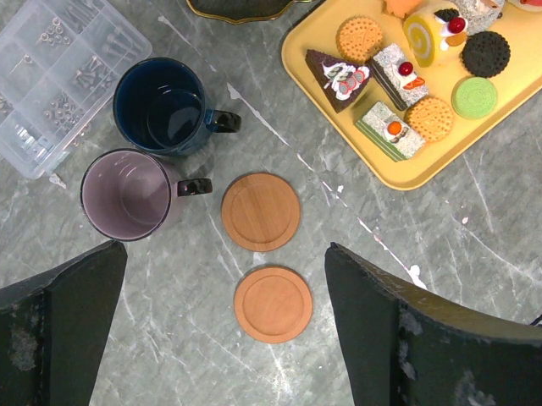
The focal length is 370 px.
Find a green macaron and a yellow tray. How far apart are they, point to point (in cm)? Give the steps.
Green macaron: pixel (474, 99), depth ~ 39.1 cm
Yellow tray: pixel (541, 54), depth ~ 39.1 cm
Offset in the image plane ~ 8.7 cm
Depth offset = 39.1 - 39.1 = 0.0 cm
Total distance = sqrt(offset in the image plane**2 + depth offset**2) = sqrt(8.7**2 + 0.0**2) = 8.7 cm
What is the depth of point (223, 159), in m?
0.425
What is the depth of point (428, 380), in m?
0.070
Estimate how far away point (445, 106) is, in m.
0.390
